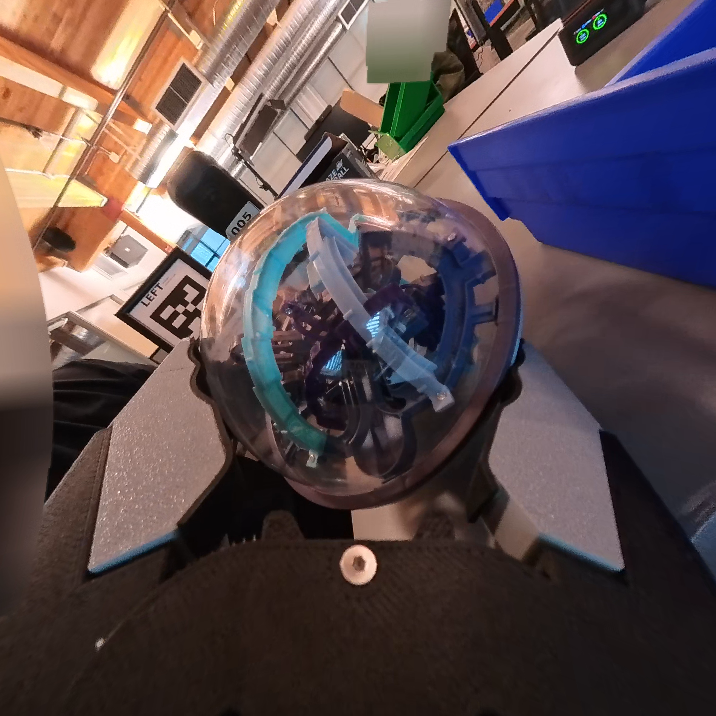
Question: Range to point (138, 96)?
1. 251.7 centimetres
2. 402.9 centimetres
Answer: 2. 402.9 centimetres

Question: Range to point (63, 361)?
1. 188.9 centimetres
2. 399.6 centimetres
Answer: 2. 399.6 centimetres

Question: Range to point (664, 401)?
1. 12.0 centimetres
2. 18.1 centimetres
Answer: 1. 12.0 centimetres

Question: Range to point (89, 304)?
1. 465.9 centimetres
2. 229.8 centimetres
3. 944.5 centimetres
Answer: 1. 465.9 centimetres

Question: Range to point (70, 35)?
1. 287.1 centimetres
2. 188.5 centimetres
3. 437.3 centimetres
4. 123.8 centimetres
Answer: 1. 287.1 centimetres

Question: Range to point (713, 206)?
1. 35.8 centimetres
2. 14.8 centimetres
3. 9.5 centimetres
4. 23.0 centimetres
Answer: 3. 9.5 centimetres

